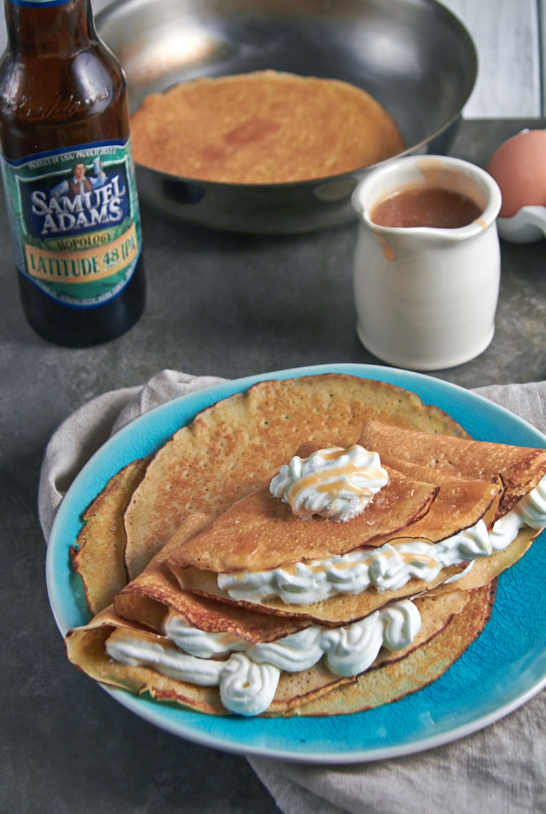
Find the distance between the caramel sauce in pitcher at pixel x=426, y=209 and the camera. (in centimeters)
Approximately 68.5cm

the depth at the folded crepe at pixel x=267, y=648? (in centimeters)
Approximately 51.2cm

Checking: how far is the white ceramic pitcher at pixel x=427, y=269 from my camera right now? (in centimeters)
Approximately 65.9cm

